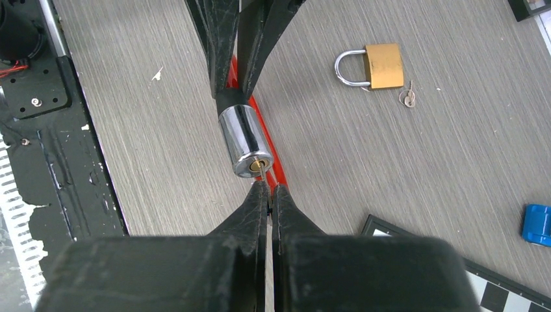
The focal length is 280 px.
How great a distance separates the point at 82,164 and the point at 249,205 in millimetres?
354

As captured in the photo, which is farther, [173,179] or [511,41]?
[511,41]

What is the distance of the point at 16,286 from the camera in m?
0.341

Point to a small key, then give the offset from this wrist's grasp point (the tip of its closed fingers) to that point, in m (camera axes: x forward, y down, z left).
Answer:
[409, 97], offset (0.273, -0.106, -0.203)

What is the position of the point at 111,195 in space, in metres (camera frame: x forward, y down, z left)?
(0.365, 0.051, 0.217)

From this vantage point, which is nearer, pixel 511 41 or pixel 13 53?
pixel 13 53

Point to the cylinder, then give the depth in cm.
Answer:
(243, 140), 15.7 cm

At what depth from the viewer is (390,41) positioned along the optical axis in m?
0.429

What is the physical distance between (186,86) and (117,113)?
98 mm

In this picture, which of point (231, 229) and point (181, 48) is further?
point (181, 48)

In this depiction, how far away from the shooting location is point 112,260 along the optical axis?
3.2 centimetres

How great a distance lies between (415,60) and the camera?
431mm

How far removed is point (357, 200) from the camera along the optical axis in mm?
401

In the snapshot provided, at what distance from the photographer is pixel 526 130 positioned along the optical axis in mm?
443

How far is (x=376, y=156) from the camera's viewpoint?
410 mm

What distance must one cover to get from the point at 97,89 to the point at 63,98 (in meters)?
0.042

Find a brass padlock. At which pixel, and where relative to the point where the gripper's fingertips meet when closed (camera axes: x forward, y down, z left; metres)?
(380,65), offset (0.255, -0.148, -0.152)

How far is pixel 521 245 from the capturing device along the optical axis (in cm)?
42.4

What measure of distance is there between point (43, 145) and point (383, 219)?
0.469 m

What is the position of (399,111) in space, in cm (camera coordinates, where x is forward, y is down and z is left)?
(42.0, -6.8, -18.3)
